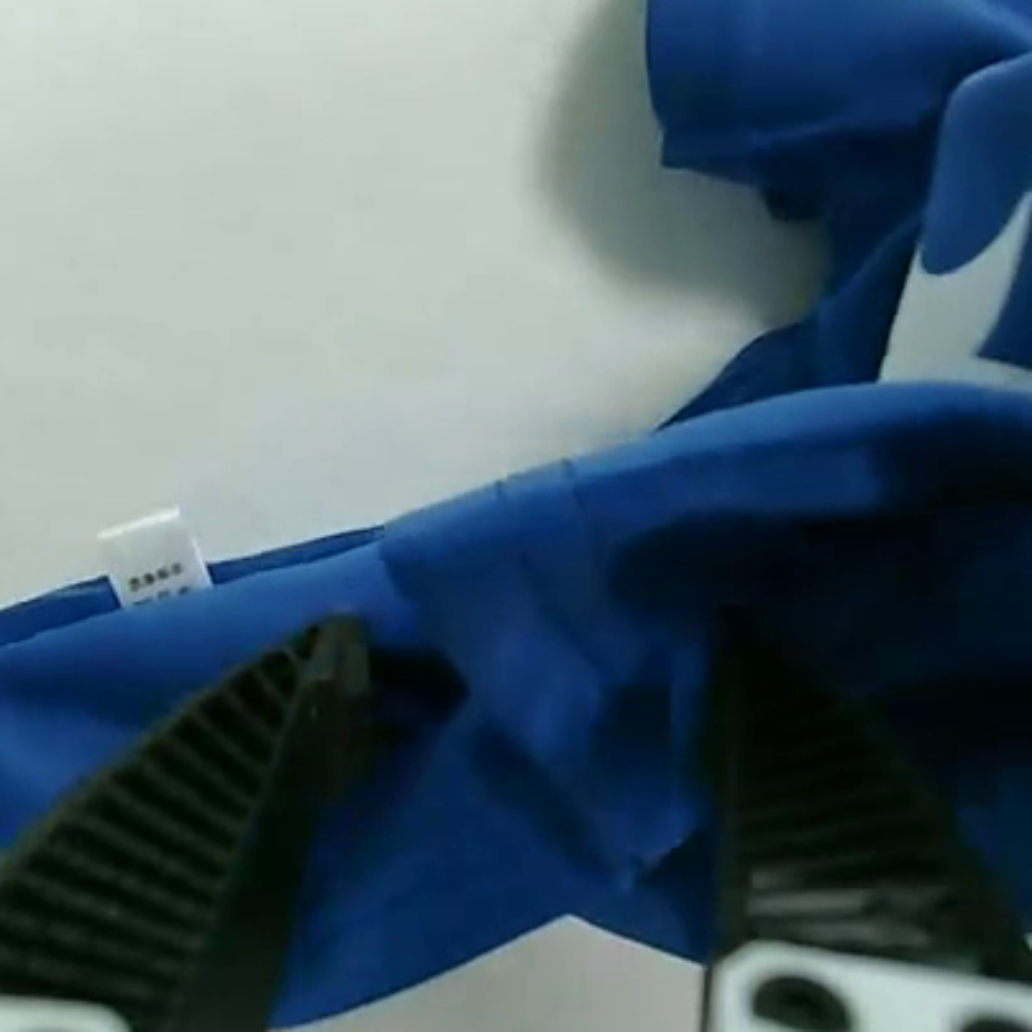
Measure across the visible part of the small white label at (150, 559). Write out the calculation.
True size ≈ 1.6 cm
Edges: (107, 574), (195, 545)
Apparent size = √((195 - 107)² + (574 - 545)²) = 93 px
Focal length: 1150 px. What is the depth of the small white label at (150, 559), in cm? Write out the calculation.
Distance = focal length × true size / apparent size = 1150 × 1.6 / 93 = 19.8 cm
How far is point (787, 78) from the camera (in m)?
0.184
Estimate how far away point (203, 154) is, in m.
0.210
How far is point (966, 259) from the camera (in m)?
0.144
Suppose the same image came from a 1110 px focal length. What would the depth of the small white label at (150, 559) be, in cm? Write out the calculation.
Distance = focal length × true size / apparent size = 1110 × 1.6 / 93 = 19.1 cm
